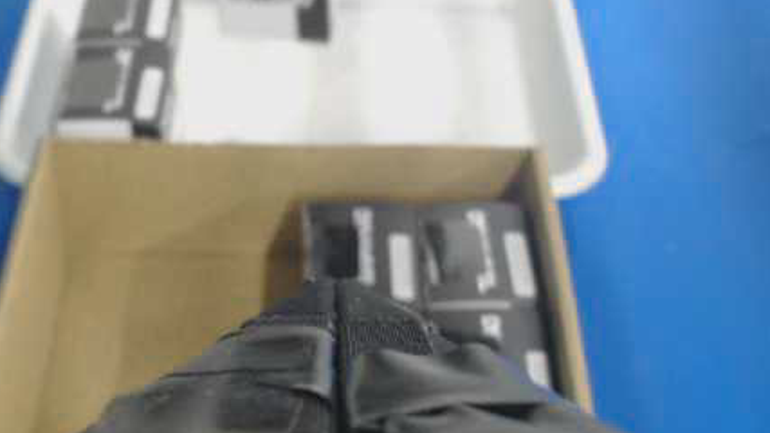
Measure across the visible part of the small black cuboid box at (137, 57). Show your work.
Actual span ≈ 4.7 cm
Edge pixels: (75, 53), (173, 60)
Apparent span = √((173 − 75)² + (60 − 53)²) = 98 px
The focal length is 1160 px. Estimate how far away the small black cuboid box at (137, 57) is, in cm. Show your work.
Distance from the camera = focal length × actual span / apparent span = 1160 × 4.7 / 98 = 55.6 cm
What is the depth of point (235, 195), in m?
0.52
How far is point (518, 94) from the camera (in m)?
0.64
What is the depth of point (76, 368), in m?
0.49
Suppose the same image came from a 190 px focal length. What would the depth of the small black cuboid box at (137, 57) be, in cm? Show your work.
Distance from the camera = focal length × actual span / apparent span = 190 × 4.7 / 98 = 9.1 cm
